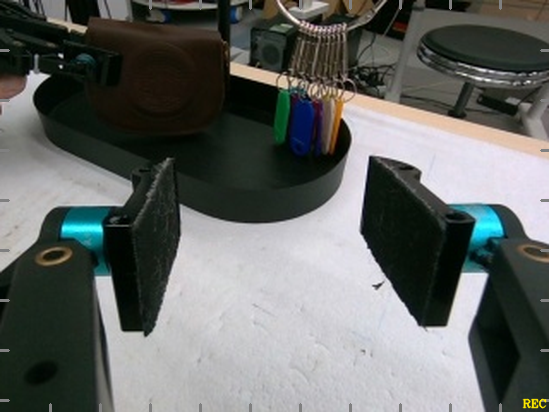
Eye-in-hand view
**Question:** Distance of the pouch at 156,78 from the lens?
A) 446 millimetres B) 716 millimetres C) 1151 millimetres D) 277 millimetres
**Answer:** D) 277 millimetres

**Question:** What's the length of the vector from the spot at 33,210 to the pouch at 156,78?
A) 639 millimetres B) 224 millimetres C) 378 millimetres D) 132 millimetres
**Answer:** D) 132 millimetres

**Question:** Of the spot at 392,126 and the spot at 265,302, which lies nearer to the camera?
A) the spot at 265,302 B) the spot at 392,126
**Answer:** A) the spot at 265,302

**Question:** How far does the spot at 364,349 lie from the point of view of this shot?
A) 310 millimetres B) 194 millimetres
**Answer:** B) 194 millimetres

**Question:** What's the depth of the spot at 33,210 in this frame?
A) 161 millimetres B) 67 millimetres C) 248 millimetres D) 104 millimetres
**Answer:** C) 248 millimetres

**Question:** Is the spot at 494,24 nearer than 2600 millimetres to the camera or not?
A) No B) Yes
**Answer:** B) Yes

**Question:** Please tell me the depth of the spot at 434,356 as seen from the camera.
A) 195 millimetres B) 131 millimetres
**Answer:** A) 195 millimetres

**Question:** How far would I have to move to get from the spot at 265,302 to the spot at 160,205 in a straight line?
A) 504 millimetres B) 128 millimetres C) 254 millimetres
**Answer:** B) 128 millimetres

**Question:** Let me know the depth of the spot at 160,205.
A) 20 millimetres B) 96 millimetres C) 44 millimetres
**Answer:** B) 96 millimetres

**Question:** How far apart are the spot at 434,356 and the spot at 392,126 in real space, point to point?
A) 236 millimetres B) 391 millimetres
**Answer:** A) 236 millimetres

